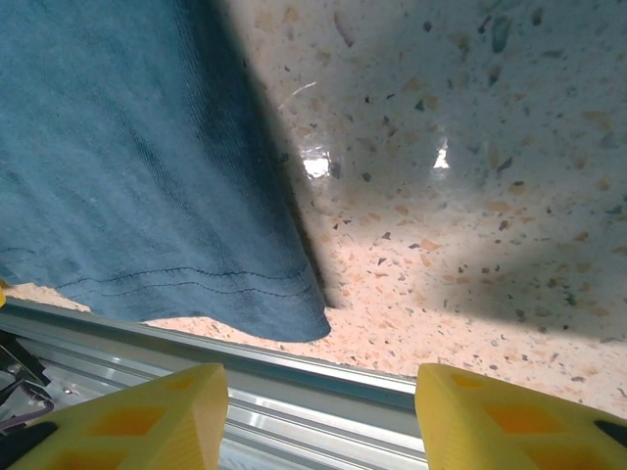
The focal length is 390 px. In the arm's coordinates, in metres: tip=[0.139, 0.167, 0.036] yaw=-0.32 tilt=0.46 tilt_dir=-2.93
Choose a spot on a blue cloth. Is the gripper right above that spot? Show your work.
Blue cloth: pixel (144, 208)
Spot straight below the gripper: (359, 296)
Offset right in the picture ≈ -0.070 m
Offset up in the picture ≈ 0.018 m
Picture right, in the arm's axes = (cos(yaw), sin(yaw)) = (cos(-0.32), sin(-0.32)) = (0.949, -0.315)
Picture up, in the arm's axes = (-sin(yaw), cos(yaw)) = (0.315, 0.949)
Move = offset right · picture right + offset up · picture up = -0.070 · (0.949, -0.315) + 0.018 · (0.315, 0.949) = (-0.061, 0.039) m
Target = tip + move = (0.139, 0.167) + (-0.061, 0.039) = (0.078, 0.206) m
Distance to move = √((-0.061)² + 0.039²) = 0.072 m
Lined up (within 0.02 m)? 0.072 ≥ 0.02, so no
